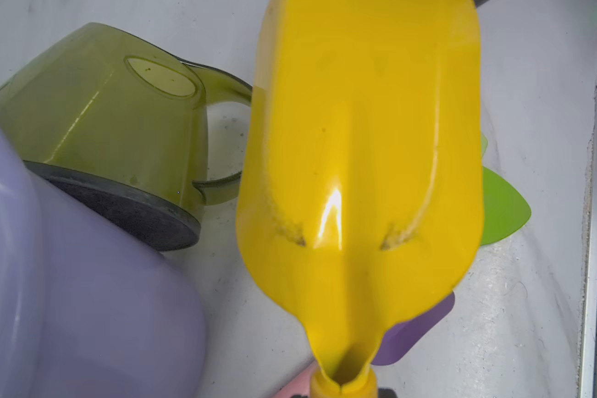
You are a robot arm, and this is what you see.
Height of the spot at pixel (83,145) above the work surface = 10.6 centimetres.
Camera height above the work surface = 25.7 centimetres.
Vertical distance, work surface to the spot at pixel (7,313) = 17.4 centimetres.
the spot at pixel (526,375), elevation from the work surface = 0.0 centimetres.
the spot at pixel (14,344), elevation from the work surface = 17.2 centimetres.
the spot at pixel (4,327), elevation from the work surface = 17.4 centimetres.
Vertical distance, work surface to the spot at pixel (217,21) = 0.0 centimetres.
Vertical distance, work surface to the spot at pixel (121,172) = 9.8 centimetres.
